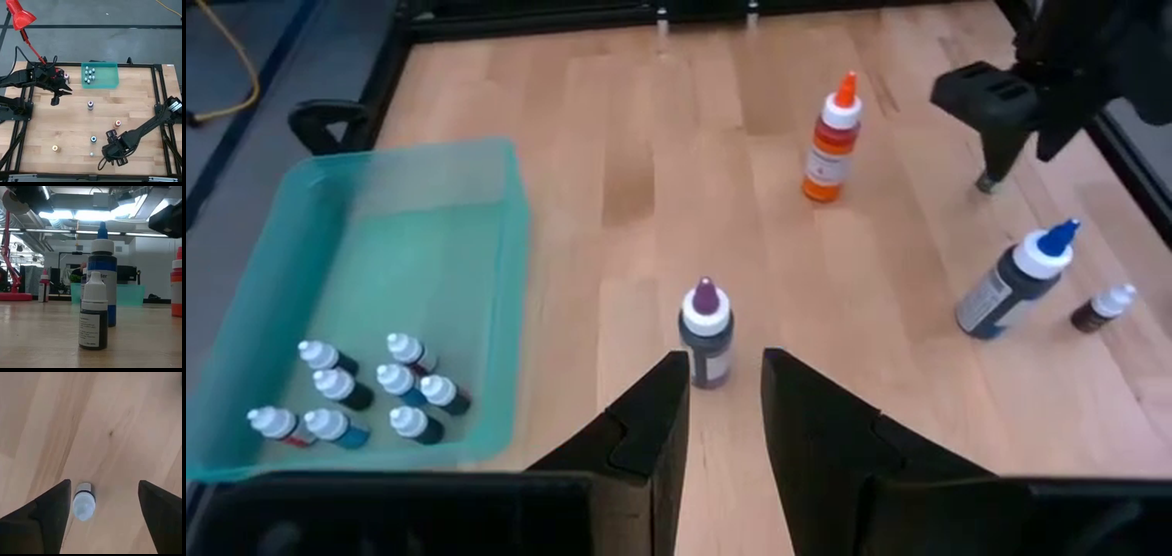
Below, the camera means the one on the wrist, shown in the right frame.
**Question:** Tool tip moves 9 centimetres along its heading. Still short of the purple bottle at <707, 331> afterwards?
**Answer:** Yep.

